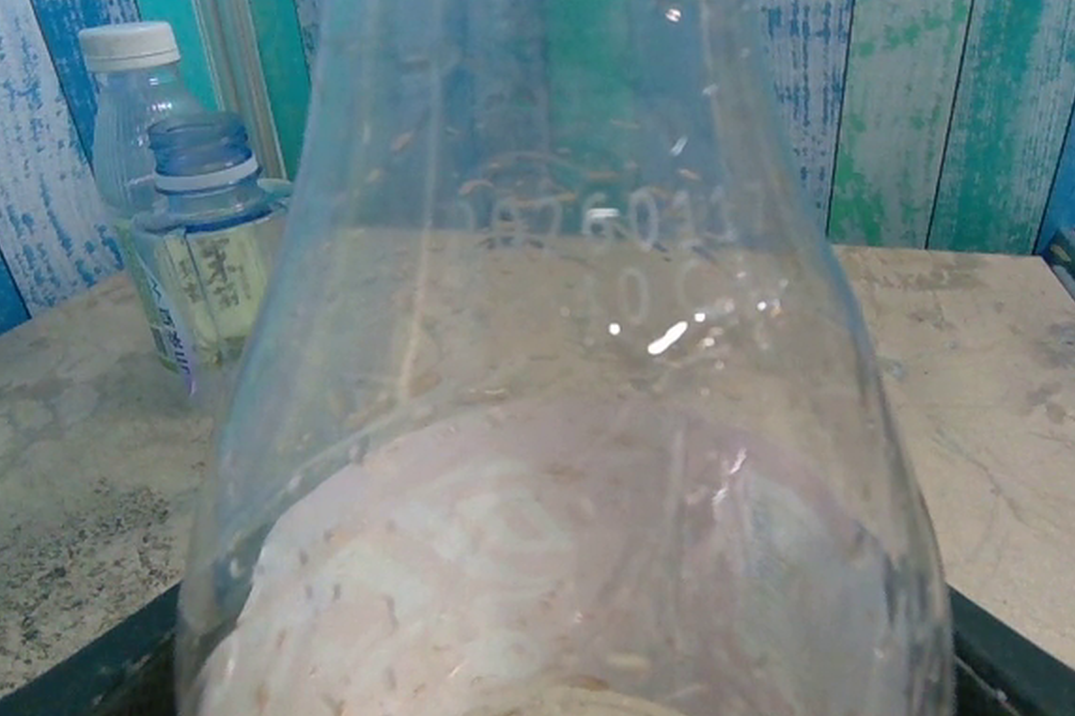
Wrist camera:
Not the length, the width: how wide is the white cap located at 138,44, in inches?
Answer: Roughly 0.8 inches.
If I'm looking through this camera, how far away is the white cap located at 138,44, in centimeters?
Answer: Roughly 33.1 centimeters.
